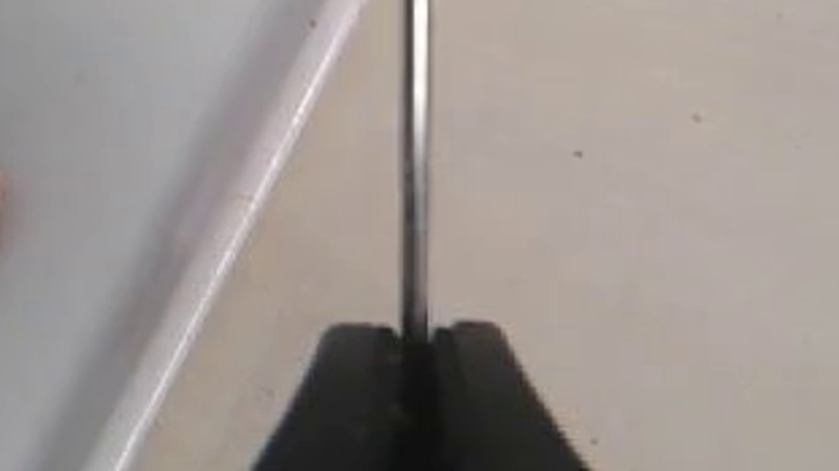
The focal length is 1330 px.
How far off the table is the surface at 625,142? 0.0 cm
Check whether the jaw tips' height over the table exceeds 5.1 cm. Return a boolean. True
